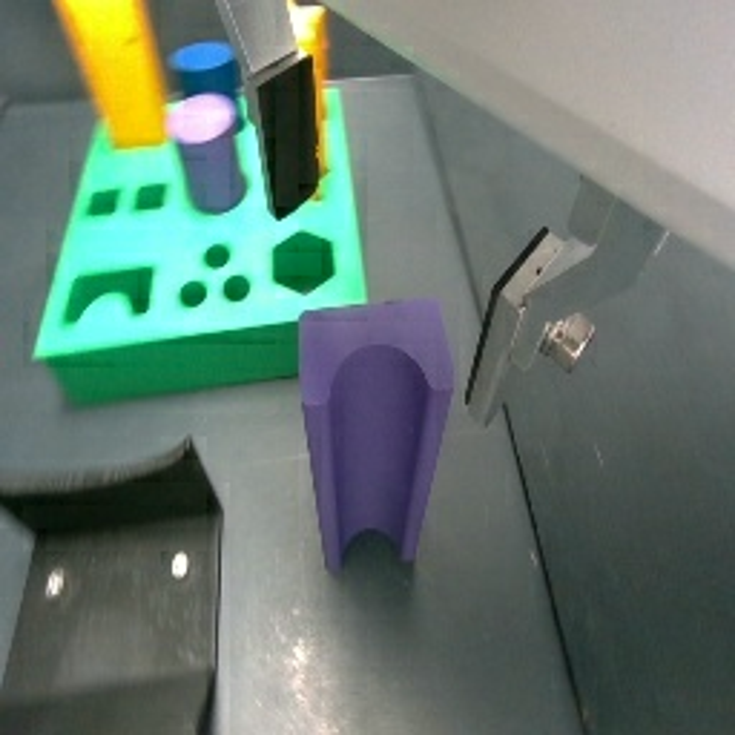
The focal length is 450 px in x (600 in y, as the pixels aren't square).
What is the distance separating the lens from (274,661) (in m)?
0.26

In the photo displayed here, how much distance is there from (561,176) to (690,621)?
24.0 cm

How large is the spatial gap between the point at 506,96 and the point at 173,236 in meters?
0.33

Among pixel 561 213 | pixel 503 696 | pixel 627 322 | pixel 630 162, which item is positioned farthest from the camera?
pixel 561 213

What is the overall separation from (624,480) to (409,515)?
0.13 metres

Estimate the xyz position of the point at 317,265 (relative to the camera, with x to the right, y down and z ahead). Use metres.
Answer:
(-0.035, -0.063, 0.372)

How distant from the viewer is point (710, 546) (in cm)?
21.9

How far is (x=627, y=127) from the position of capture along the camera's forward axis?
0.211ft

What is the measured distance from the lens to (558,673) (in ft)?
0.85

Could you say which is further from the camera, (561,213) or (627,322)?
(561,213)

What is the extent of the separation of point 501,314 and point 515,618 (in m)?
0.21

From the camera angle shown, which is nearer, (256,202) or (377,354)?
(377,354)

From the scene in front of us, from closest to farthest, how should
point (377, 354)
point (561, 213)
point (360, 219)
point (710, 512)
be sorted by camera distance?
1. point (377, 354)
2. point (710, 512)
3. point (561, 213)
4. point (360, 219)

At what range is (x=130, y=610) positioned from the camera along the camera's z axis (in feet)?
0.88

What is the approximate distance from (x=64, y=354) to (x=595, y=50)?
33.6 centimetres

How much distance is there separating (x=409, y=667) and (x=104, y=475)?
0.19 meters

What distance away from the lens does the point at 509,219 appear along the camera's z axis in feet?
1.23

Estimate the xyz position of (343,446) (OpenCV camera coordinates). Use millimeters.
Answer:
(-7, 28, 210)

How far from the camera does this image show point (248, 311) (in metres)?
0.32

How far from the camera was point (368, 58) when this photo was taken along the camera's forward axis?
1.778 ft

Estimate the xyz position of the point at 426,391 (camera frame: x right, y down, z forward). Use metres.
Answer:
(0.026, 0.007, 0.174)

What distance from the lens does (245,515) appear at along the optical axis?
11.89 inches

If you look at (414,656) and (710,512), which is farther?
(414,656)
